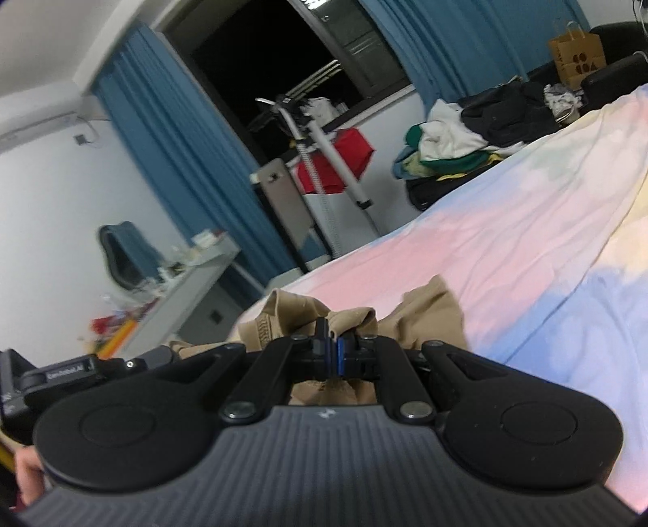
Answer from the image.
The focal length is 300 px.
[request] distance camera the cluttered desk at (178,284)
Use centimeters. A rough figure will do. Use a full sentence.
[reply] The depth of the cluttered desk at (178,284) is 145 centimeters.
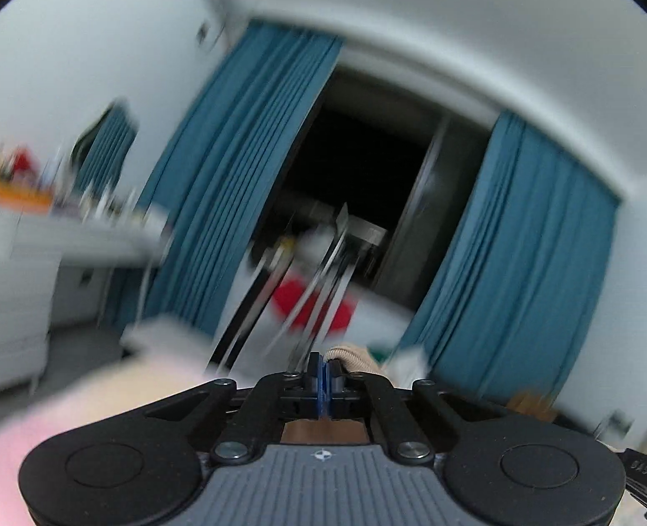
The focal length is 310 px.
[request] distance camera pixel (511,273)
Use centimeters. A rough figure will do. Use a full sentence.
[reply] The depth of pixel (511,273) is 163 centimeters.
